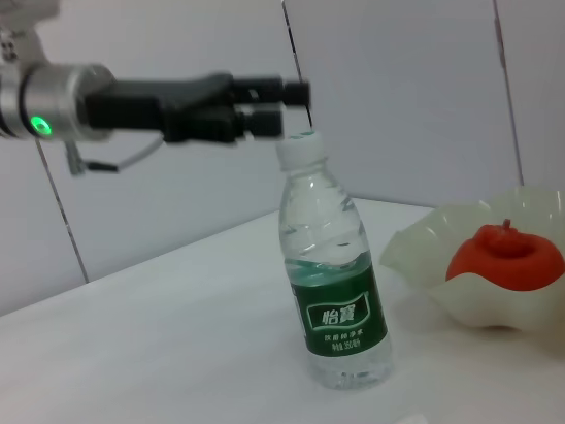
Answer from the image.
Q1. What is the length of the bottle near 325,249 at its widest or tallest, whichever is longer in cm?
A1. 17.7

Q2. Give me the width of the bottle near 325,249, please. I need it in cm.
A2. 5.7

Q3. what's the real distance the fruit plate near 421,250 to the bottle near 325,249
I need it in cm.
A3. 17.0

Q4. In this picture, how far from the camera is the bottle near 325,249 in cm?
A4. 40.4

Q5. depth of the fruit plate near 421,250
I need it in cm.
A5. 54.4

